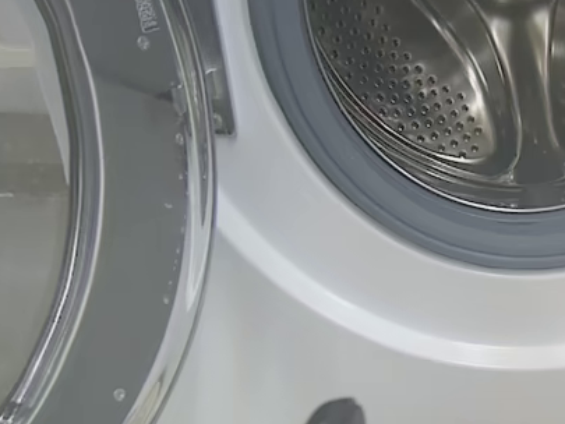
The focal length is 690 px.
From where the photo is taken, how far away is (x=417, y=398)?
0.514 m

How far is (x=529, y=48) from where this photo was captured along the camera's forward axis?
0.437 m

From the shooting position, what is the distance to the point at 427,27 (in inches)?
17.44

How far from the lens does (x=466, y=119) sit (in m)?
0.460

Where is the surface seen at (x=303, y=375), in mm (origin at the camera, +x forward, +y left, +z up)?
(524, -14, -120)

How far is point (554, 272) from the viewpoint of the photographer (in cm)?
46.5

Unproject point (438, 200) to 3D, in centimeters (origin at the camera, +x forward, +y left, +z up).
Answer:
(46.8, -10.2, 0.9)

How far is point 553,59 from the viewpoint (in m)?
0.434

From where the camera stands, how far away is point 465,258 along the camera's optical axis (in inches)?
18.68

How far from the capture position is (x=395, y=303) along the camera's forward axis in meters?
0.500

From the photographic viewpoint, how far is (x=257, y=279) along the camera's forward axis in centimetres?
49.5

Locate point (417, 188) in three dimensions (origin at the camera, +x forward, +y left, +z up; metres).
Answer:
(0.467, -0.088, 0.016)
